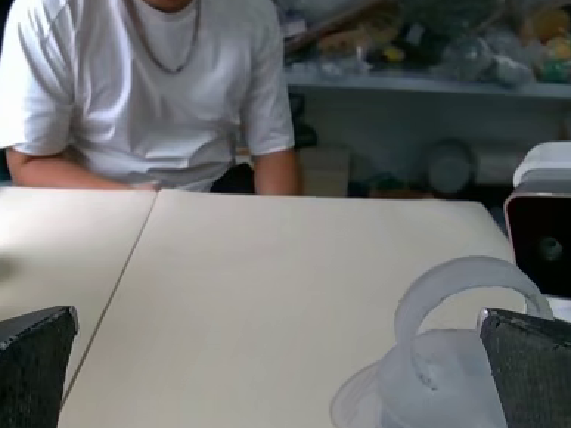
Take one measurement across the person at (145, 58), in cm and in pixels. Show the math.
True size ≈ 45.9 cm
Endpoints: (0, 53), (281, 63)
Apparent size = √((281 − 0)² + (63 − 53)²) = 281 px
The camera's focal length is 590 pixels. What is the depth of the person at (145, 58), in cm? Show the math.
Distance from the camera = focal length × true size ÷ apparent size = 590 × 45.9 ÷ 281 = 96.4 cm
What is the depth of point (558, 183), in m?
0.166
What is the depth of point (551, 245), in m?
0.174
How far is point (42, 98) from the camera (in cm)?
92.8
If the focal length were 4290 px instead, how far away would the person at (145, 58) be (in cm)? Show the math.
Distance from the camera = focal length × true size ÷ apparent size = 4290 × 45.9 ÷ 281 = 700.8 cm
